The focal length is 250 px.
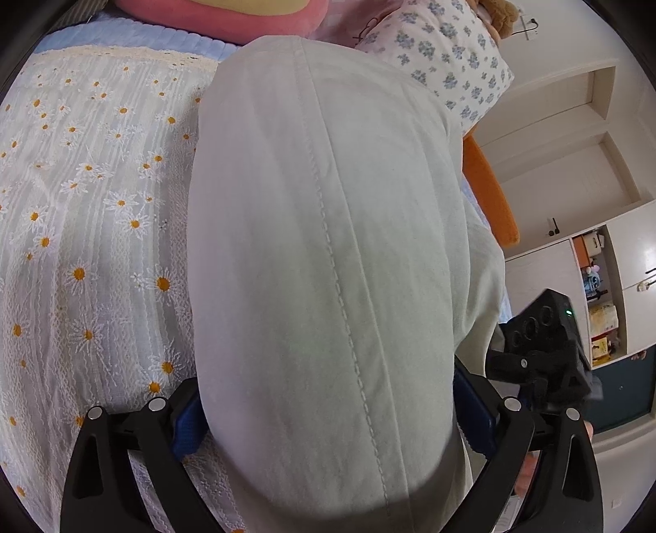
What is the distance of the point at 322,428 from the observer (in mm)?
64

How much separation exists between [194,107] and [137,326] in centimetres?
16.2

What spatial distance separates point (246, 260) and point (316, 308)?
0.083 ft

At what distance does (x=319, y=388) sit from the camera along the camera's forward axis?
0.216ft

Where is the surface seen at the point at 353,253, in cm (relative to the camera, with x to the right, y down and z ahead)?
(0.7, -0.8, 7.6)

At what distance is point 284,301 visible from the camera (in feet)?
0.230

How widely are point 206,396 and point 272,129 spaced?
9.8cm

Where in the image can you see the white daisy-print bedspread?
(82, 226)

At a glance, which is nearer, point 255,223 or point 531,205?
point 255,223

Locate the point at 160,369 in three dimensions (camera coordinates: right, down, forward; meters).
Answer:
(-0.068, 0.035, 0.081)

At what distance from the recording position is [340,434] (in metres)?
0.063

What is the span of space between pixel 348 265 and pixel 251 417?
55 mm

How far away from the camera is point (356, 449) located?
6.3 centimetres

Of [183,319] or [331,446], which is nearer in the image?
[331,446]

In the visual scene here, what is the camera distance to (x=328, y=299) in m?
0.072

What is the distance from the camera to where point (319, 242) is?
0.075m

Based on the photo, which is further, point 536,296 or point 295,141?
point 536,296

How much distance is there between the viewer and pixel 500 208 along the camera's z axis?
71.1 cm
